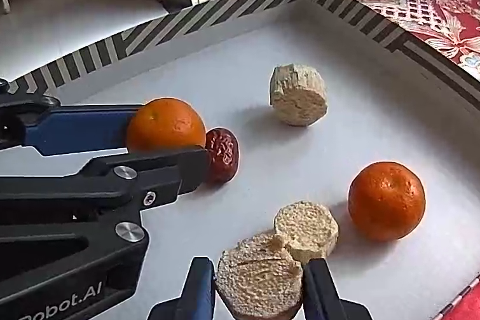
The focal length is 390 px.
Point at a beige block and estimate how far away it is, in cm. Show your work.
Position in the image: (297, 94)
Edges: (298, 64), (298, 126)
Size in pixels = 126 - 64 = 62 px
Physical size ≈ 3.3 cm
Depth = focal length × physical size / size in pixels = 390 × 3.3 / 62 = 20.8 cm
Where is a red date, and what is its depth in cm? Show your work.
Position in the image: (223, 154)
Edges: (222, 128), (223, 184)
Size in pixels = √((223 - 222)² + (184 - 128)²) = 56 px
Physical size ≈ 2.7 cm
Depth = focal length × physical size / size in pixels = 390 × 2.7 / 56 = 18.8 cm
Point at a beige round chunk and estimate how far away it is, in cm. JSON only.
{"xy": [259, 288], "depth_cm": 10.9}
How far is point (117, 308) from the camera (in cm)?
15.2
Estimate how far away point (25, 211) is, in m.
0.08
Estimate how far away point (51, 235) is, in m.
0.07
